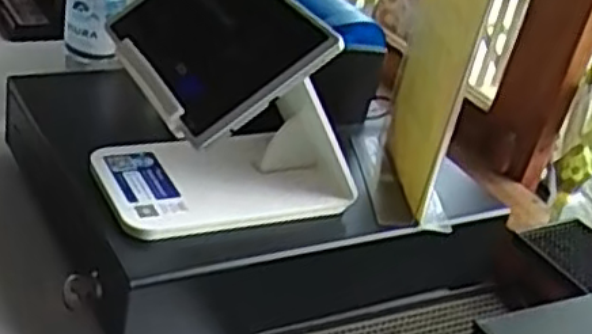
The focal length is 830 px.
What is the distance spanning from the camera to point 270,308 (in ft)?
2.242

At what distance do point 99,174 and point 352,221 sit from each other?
215mm

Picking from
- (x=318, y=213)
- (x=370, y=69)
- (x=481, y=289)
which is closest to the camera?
(x=318, y=213)

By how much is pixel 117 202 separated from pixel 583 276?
0.446 m

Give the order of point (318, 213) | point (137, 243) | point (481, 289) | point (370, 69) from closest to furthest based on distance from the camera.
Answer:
point (137, 243), point (318, 213), point (481, 289), point (370, 69)

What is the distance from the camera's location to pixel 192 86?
0.594 metres

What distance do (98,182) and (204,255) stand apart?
115 mm

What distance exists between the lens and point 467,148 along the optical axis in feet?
3.174

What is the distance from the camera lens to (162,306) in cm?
60.4

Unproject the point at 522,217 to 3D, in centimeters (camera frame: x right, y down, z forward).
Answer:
(21.6, 4.9, 82.8)

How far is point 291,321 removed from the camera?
69.6 cm

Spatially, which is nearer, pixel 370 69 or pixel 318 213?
pixel 318 213

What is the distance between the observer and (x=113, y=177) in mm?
678

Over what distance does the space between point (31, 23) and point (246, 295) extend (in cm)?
63.5

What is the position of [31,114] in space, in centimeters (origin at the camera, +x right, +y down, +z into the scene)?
(-26.2, -5.2, 80.8)

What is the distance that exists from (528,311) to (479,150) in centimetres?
30.8

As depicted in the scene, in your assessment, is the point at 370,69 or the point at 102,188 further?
the point at 370,69

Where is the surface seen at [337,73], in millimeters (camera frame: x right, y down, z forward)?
(43, -98, 893)

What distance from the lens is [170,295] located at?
23.79 inches

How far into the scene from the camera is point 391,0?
1.218m

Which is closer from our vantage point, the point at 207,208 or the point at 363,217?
the point at 207,208

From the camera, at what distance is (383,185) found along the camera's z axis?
776 millimetres

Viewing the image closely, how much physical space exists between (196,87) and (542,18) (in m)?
0.429
